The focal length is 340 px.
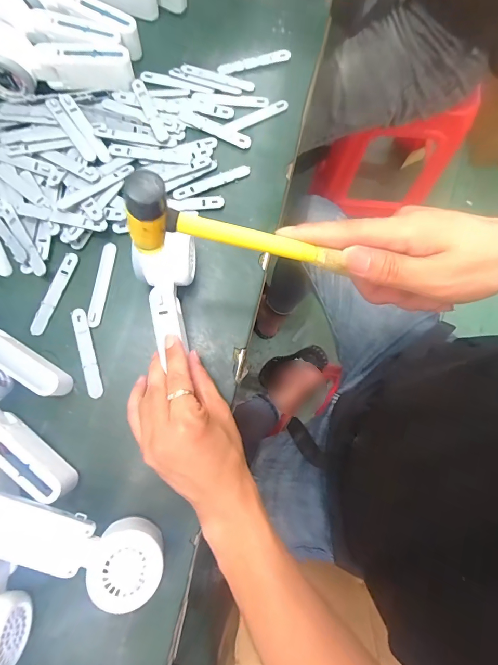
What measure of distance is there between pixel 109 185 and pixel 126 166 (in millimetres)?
31

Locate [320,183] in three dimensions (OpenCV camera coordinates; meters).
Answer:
(0.223, -0.463, 1.070)

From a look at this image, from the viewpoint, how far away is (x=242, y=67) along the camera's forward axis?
0.433 meters

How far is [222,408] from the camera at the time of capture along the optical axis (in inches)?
12.27

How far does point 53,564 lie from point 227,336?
0.793 ft

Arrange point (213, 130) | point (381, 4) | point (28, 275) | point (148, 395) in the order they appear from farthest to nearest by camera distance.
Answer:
1. point (381, 4)
2. point (213, 130)
3. point (28, 275)
4. point (148, 395)

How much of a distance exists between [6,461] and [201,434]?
7.24 inches

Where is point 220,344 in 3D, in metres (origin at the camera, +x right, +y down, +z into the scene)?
(-0.030, 0.013, 0.361)

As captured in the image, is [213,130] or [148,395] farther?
[213,130]

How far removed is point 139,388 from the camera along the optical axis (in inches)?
12.86

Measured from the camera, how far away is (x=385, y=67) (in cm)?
64.5

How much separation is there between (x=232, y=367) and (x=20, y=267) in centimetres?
25.5

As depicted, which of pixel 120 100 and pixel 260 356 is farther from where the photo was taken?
pixel 260 356

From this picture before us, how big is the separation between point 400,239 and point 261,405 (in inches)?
24.32

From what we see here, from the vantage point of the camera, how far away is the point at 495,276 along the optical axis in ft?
0.726

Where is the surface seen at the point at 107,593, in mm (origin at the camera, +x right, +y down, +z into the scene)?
(-109, 200, 263)

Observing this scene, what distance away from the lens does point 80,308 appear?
14.33 inches

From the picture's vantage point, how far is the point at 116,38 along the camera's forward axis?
1.310ft

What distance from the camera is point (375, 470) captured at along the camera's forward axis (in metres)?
0.357

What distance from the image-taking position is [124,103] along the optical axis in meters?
0.410

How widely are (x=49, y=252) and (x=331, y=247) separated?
0.309 m

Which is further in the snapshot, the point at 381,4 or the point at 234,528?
the point at 381,4

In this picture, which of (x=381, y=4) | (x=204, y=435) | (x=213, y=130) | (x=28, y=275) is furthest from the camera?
(x=381, y=4)
